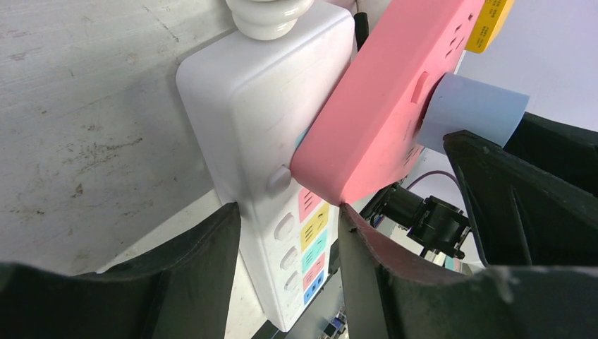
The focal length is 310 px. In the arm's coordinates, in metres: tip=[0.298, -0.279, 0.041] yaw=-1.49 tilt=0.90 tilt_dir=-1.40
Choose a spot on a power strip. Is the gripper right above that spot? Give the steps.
Power strip: at (256, 85)
Spot straight below the gripper: (275, 200)
Error right in the picture ≈ -0.005 m
Error up in the picture ≈ 0.067 m
Picture right, in the arm's axes = (cos(yaw), sin(yaw)) = (cos(-1.49), sin(-1.49)) = (0.081, -0.997)
Picture up, in the arm's axes = (-sin(yaw), cos(yaw)) = (0.997, 0.081)
Move = error right × picture right + error up × picture up = -0.005 × (0.081, -0.997) + 0.067 × (0.997, 0.081) = (0.066, 0.010) m
New position = tip + move = (0.298, -0.279) + (0.066, 0.010) = (0.364, -0.269) m
Length of the move = √(0.066² + 0.010²) = 0.067 m
Lined up (within 0.02 m)? 0.067 ≥ 0.02, so no
